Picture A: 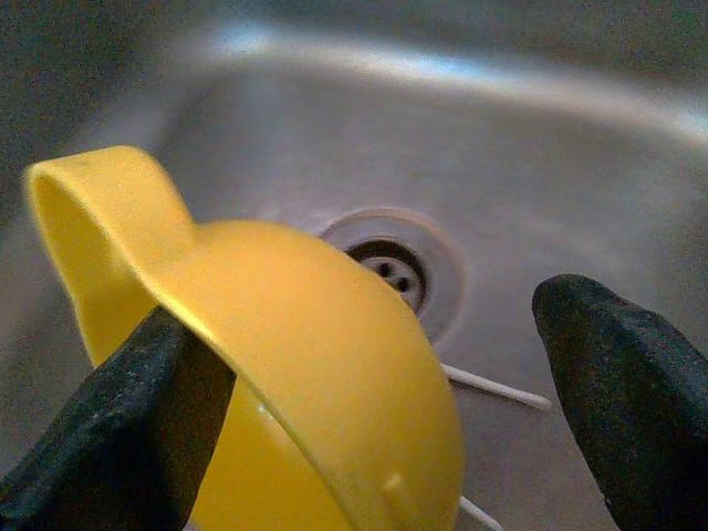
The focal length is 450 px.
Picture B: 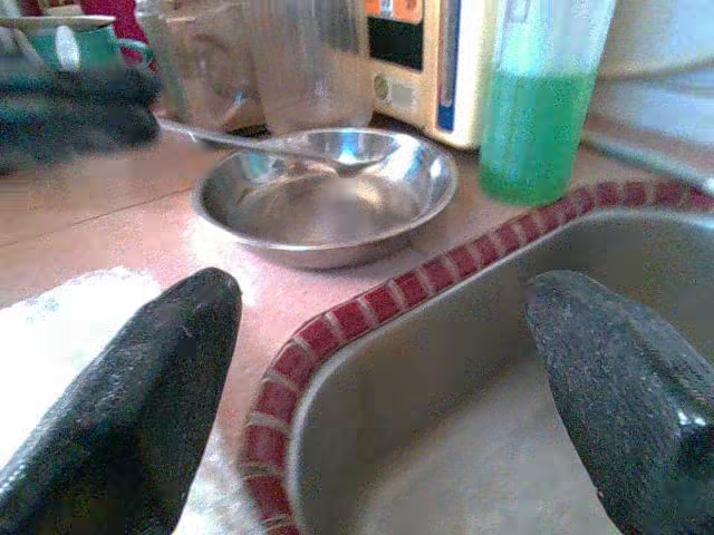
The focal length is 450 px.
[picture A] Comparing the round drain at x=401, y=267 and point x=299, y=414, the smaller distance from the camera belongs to point x=299, y=414.
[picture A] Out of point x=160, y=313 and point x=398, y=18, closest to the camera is point x=160, y=313.
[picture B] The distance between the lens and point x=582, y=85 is 251 millimeters.
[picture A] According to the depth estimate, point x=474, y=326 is 204 millimeters from the camera.
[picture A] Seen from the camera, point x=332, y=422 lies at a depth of 63 millimeters.
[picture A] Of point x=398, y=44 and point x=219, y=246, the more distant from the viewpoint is point x=398, y=44.
